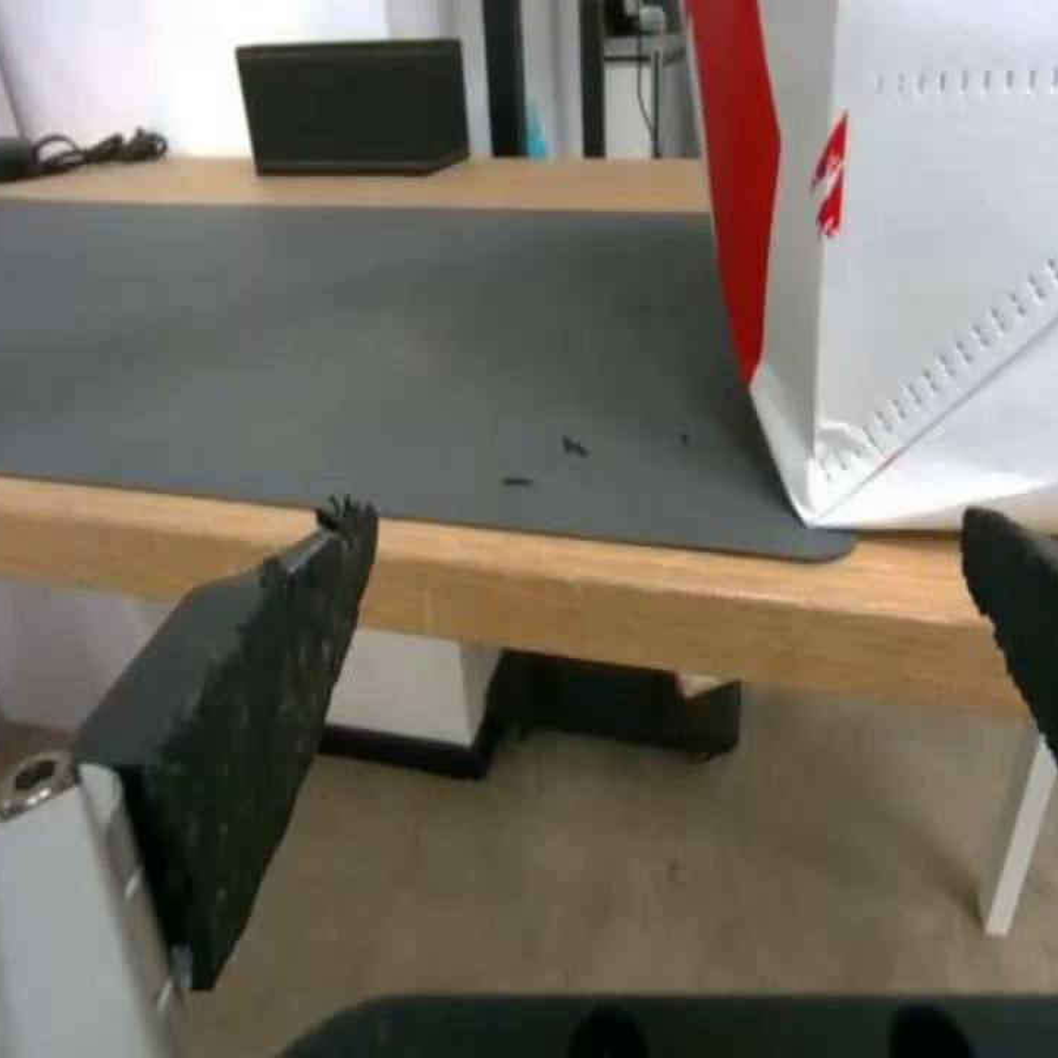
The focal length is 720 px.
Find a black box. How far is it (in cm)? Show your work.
Position in the image: (368, 105)
Edges: (248, 113), (465, 105)
Apparent size = sqrt((465 - 248)^2 + (113 - 105)^2) = 217 px
True size ≈ 22.6 cm
Depth = focal length * true size / apparent size = 720 * 22.6 / 217 = 75.0 cm
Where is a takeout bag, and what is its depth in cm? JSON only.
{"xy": [1020, 225], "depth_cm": 18.2}
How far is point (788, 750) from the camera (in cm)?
120.9
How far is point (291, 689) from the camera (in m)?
0.100
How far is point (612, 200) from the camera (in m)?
0.640
